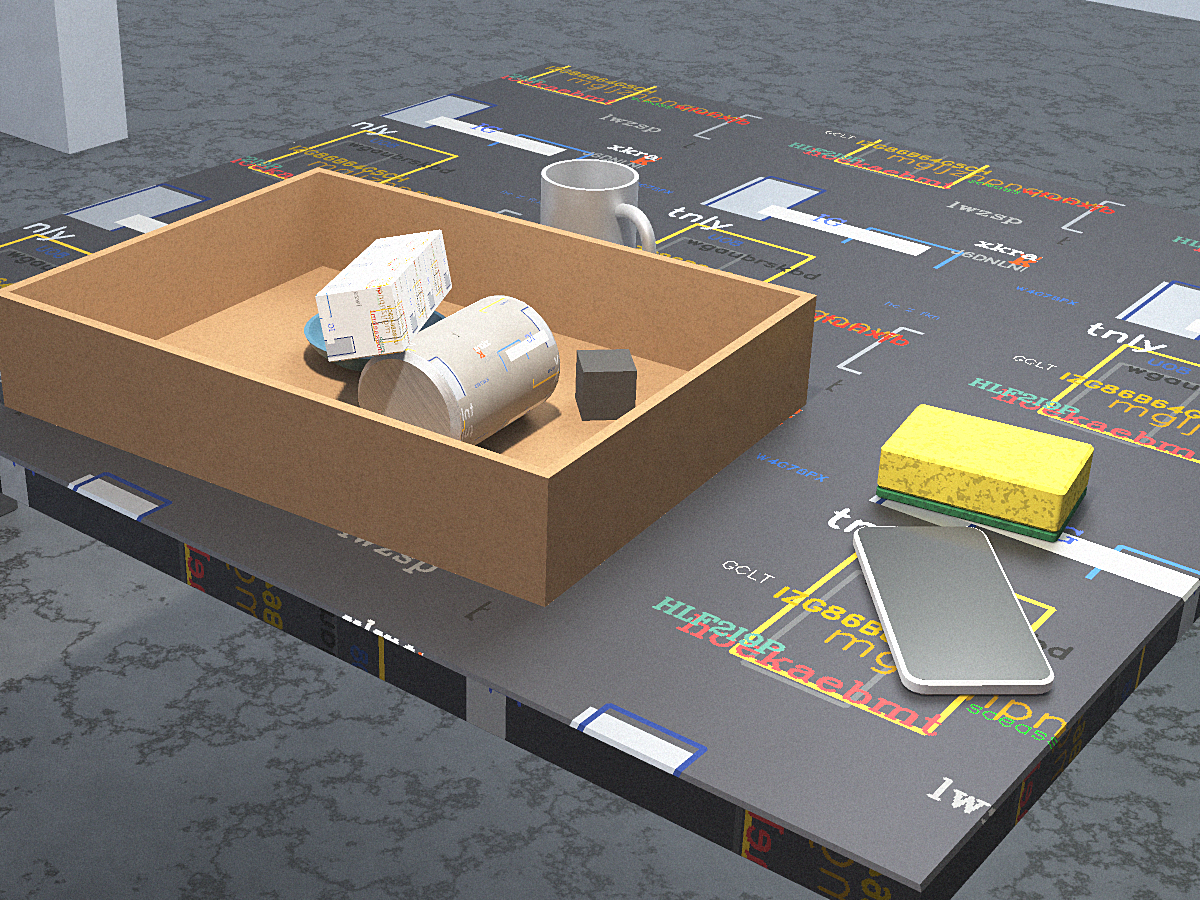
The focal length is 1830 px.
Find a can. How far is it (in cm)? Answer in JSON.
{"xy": [467, 371], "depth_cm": 104.2}
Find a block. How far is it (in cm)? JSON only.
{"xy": [605, 384], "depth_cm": 112.2}
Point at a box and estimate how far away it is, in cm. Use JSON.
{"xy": [384, 296], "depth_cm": 101.9}
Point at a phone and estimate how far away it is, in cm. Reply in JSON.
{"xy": [950, 612], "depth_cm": 93.7}
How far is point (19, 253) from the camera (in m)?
1.354
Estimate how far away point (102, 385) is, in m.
1.069
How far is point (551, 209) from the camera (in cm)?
128.0
